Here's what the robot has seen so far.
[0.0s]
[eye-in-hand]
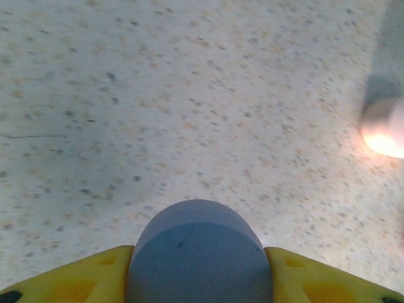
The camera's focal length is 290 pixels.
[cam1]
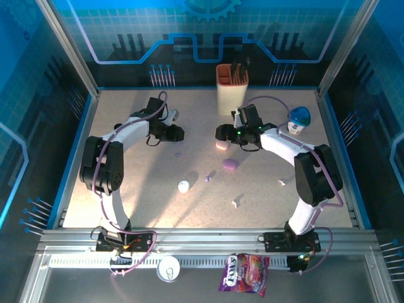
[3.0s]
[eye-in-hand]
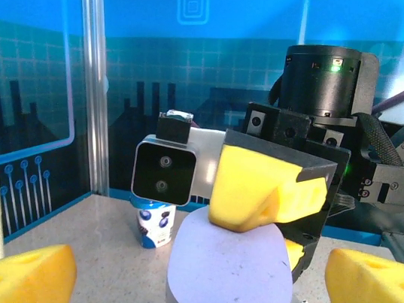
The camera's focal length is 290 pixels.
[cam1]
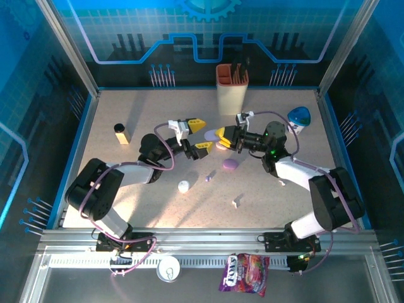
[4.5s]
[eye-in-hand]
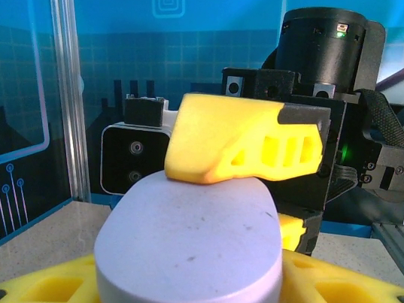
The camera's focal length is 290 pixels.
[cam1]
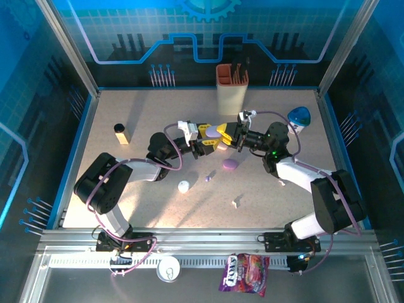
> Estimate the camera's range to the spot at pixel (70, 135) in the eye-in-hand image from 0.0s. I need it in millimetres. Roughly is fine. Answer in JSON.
{"answer_mm": 136}
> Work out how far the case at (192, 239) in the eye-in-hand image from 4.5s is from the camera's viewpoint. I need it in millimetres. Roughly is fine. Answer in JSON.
{"answer_mm": 58}
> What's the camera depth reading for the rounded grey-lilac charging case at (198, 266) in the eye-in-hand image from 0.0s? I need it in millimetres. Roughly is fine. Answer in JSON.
{"answer_mm": 73}
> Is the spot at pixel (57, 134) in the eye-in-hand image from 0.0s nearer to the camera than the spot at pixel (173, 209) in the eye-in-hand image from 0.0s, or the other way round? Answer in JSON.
{"answer": "spot at pixel (173, 209) in the eye-in-hand image from 0.0s"}
